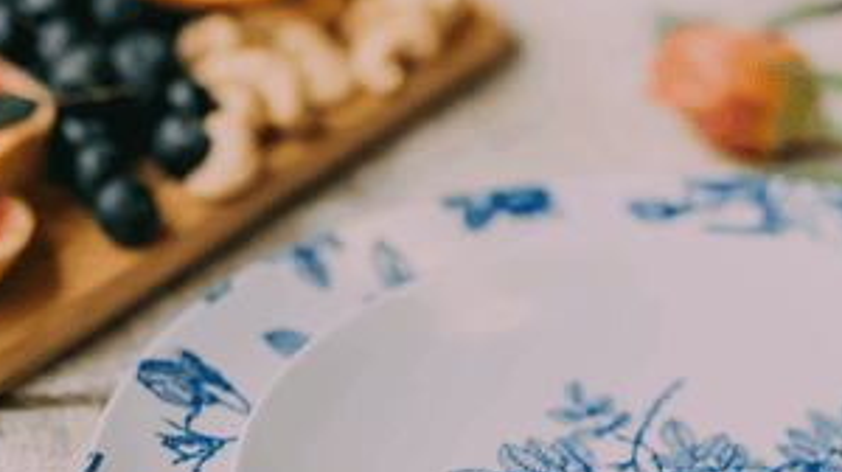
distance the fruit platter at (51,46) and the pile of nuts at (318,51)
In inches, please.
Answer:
Roughly 3 inches.
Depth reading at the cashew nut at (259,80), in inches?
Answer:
Around 26 inches.
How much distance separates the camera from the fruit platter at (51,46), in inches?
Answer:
26 inches, roughly.
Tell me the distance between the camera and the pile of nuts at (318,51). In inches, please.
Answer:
It's about 26 inches away.
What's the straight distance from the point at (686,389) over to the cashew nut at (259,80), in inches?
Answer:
The distance is about 6 inches.
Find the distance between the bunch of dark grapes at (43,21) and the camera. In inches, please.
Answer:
Estimated at 26 inches.
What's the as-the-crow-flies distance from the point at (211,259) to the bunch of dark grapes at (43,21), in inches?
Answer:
Best guess: 3 inches.
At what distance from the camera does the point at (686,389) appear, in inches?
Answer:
Close to 22 inches.
